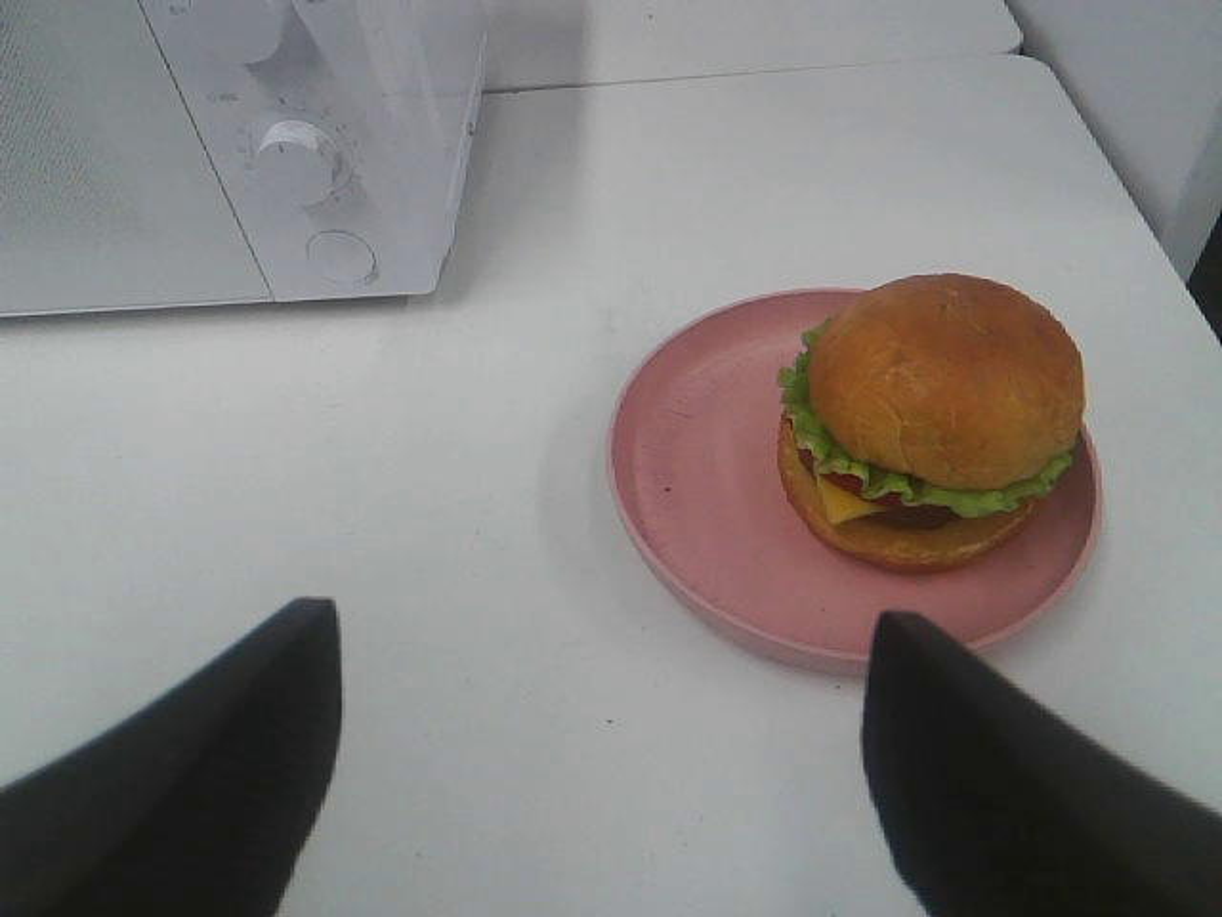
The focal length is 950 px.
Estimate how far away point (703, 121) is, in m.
0.641
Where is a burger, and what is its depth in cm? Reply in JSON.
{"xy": [936, 400], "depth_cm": 34.1}
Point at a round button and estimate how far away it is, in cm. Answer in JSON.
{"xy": [340, 256], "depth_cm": 51.1}
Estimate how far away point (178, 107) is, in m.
0.448
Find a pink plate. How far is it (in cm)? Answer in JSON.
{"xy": [711, 520], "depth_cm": 42.2}
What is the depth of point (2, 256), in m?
0.507
